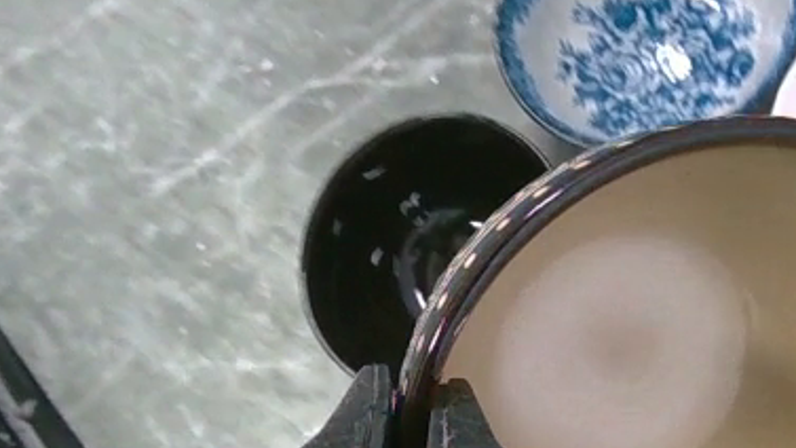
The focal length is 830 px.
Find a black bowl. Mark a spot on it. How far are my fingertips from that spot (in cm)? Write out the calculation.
Where the fingertips would meet: at (437, 381), depth: about 14.9 cm
Black bowl: at (412, 193), depth: about 35.8 cm
Forward = object depth - fingertip depth = 35.8 - 14.9 = 20.9 cm
Right of the fingertips: about -1.5 cm
Down from the fingertips: about -5.7 cm
Total distance = sqrt(forward^2 + right^2 + down^2) = sqrt(20.9^2 + (-1.5)^2 + (-5.7)^2) = 21.7 cm
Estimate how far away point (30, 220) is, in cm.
47.7
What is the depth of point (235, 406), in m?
0.403
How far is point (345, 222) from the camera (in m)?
0.349
